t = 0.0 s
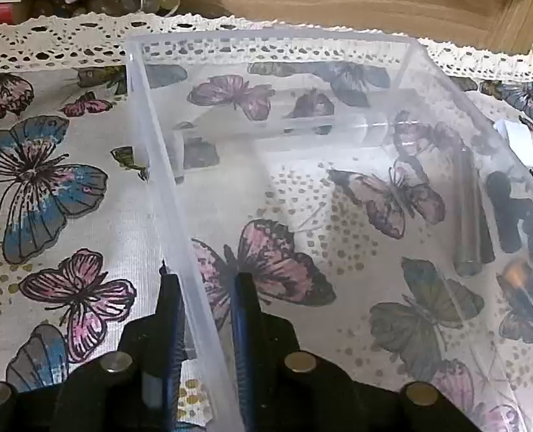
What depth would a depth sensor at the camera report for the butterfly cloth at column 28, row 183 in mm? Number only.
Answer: 181
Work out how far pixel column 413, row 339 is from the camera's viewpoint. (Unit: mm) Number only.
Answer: 178
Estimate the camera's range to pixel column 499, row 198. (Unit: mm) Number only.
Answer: 172
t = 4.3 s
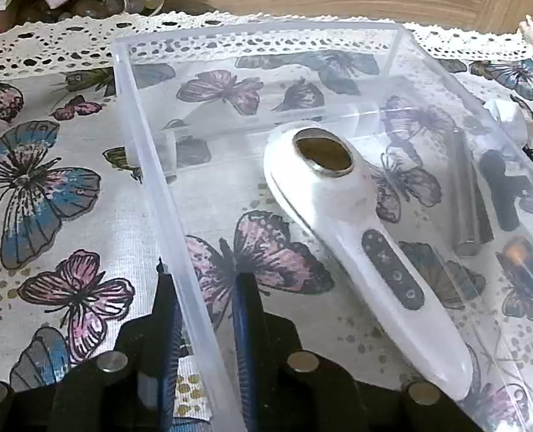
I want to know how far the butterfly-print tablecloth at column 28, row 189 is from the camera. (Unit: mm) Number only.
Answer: 181
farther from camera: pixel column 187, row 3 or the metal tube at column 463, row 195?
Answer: pixel column 187, row 3
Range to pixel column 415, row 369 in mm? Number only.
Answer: 162
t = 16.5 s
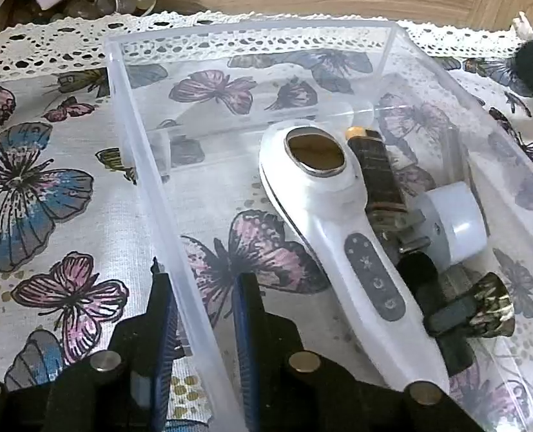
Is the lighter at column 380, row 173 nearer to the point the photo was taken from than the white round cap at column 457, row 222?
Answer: no
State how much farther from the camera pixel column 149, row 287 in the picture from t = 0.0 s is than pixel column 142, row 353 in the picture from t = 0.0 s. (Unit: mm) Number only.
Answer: 83
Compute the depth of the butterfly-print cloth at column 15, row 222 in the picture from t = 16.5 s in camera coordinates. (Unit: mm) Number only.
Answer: 168
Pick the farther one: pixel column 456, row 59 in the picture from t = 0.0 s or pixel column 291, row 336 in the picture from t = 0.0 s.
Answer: pixel column 456, row 59 in the picture from t = 0.0 s
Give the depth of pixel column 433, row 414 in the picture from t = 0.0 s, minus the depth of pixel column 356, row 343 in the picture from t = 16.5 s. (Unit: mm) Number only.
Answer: -100
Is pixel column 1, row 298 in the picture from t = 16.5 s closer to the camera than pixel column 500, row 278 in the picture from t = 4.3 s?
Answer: yes
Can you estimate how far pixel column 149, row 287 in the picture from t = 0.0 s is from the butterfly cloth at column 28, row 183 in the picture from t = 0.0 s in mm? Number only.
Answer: 90
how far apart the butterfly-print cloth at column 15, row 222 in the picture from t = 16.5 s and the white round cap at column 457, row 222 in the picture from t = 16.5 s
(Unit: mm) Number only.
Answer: 211
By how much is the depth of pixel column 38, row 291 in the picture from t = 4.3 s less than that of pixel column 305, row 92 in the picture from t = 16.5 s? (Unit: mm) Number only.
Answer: 61
